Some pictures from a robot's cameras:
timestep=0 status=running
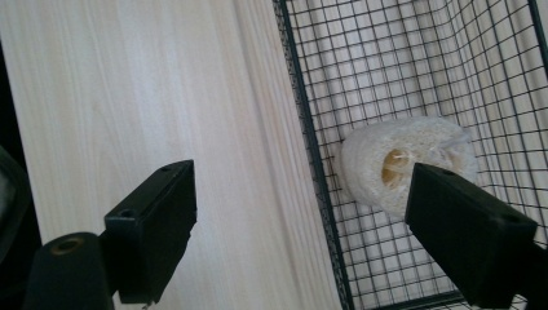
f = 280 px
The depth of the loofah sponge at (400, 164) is 6.4 inches.
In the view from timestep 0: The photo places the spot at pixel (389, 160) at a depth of 6.5 inches.
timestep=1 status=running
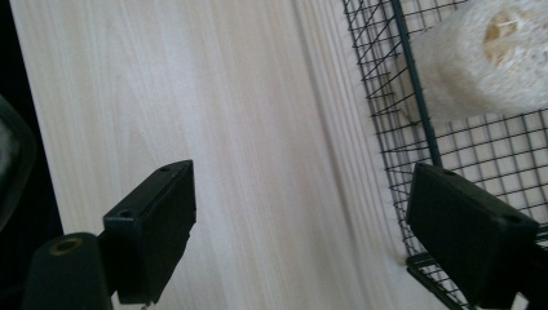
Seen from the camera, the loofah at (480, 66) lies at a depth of 5.1 inches.
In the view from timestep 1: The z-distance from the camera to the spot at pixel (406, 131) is 8.1 inches.
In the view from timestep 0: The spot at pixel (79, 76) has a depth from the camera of 9.8 inches.
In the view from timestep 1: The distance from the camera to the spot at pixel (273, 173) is 8.2 inches.
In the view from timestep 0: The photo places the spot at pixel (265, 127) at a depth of 9.6 inches.
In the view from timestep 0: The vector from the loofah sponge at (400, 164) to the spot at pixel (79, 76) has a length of 10.7 inches.
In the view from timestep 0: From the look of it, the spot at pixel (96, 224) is 9.6 inches from the camera.
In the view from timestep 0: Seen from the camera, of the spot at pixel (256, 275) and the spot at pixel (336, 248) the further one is the spot at pixel (256, 275).
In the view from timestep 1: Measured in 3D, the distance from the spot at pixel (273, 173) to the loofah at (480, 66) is 5.3 inches.
